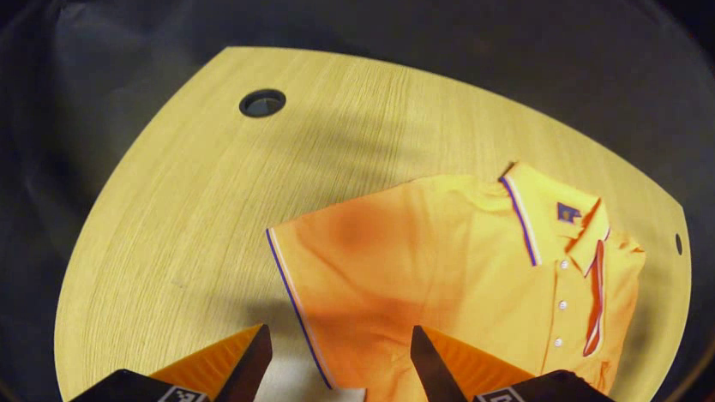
camera to the surface at [273, 291] distance pls
Answer in mm.
Around 189 millimetres

camera to the surface at [241, 379] distance pls
Answer in mm.
Around 83 millimetres

camera to the surface at [460, 161] distance pls
Answer in mm.
Around 272 millimetres

camera to the surface at [390, 293] distance pls
Answer in mm.
Around 196 millimetres

camera to the surface at [390, 86] distance pls
Answer in mm.
Around 324 millimetres

